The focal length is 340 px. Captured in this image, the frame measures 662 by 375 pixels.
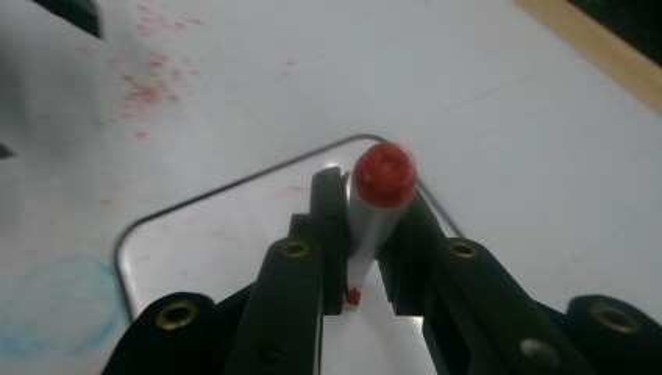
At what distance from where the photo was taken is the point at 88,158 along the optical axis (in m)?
0.187

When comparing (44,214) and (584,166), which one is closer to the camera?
(44,214)

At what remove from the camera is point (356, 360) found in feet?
0.478

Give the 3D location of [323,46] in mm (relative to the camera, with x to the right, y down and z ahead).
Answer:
(-5, -107, 256)

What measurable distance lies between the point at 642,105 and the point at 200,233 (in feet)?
1.085

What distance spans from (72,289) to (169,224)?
49 millimetres

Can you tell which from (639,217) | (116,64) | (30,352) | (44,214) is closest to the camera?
(30,352)

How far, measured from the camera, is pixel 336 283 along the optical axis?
8.0cm

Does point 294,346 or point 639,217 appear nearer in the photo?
point 294,346

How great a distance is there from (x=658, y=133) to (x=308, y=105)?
0.833ft

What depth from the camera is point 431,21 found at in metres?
0.288

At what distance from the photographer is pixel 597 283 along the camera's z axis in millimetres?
179

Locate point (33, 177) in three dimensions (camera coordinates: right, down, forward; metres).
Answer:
(-0.157, -0.005, 0.178)

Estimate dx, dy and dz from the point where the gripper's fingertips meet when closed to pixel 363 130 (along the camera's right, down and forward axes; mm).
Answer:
(12, -43, 105)

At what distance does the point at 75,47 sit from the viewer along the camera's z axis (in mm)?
229

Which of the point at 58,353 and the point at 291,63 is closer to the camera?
the point at 58,353

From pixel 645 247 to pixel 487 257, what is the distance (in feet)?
0.636

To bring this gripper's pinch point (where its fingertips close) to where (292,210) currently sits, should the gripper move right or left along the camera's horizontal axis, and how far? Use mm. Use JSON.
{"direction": "left", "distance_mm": 29}

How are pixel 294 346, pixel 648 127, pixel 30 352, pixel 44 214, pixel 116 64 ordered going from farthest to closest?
pixel 648 127 > pixel 116 64 > pixel 44 214 > pixel 30 352 > pixel 294 346

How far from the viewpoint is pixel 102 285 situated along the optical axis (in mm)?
154

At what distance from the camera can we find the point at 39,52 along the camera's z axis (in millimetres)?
224

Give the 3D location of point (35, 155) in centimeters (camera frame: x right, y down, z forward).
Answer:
(-16.2, -1.7, 18.5)

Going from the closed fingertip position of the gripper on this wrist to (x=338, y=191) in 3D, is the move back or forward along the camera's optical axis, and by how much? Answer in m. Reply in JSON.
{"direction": "back", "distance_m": 0.019}

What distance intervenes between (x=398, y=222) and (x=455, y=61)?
0.224 meters

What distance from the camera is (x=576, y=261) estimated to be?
18.5 cm

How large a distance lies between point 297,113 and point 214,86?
0.192 feet

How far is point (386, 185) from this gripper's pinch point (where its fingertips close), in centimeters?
4.3
